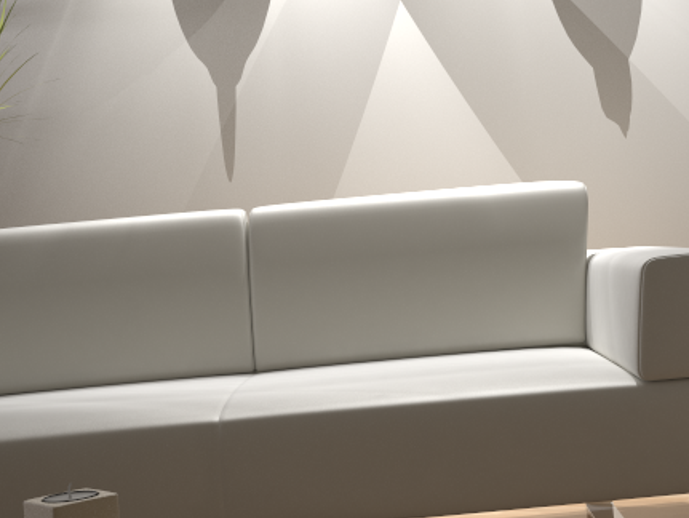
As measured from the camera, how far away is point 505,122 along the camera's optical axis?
3.68 m

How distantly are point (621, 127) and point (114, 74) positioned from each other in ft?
5.22

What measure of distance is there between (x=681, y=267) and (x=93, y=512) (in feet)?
4.12

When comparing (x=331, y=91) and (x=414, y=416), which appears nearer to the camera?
(x=414, y=416)

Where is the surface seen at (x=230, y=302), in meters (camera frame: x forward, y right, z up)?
(2.94, -0.23, -0.09)

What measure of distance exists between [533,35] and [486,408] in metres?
1.59

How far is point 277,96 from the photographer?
400 centimetres

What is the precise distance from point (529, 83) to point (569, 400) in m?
1.52

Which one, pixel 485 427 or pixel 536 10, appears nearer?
pixel 485 427

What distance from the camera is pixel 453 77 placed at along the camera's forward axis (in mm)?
3744

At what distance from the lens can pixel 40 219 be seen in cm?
440

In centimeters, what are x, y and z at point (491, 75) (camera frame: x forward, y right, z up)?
(369, 39, 49)

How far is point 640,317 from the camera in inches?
90.4

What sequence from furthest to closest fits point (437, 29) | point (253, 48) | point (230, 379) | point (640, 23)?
point (253, 48)
point (437, 29)
point (640, 23)
point (230, 379)

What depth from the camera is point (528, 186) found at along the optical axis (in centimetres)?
299

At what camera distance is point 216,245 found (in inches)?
117

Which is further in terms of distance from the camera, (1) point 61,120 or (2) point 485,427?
(1) point 61,120

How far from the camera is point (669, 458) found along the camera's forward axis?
229cm

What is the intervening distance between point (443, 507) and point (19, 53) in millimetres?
2626

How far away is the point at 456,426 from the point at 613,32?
1.58m

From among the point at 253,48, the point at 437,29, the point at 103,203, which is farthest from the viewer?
the point at 103,203

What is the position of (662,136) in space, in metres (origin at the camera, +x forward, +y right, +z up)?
(3.49, 0.80, 0.31)

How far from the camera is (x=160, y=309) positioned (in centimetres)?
294
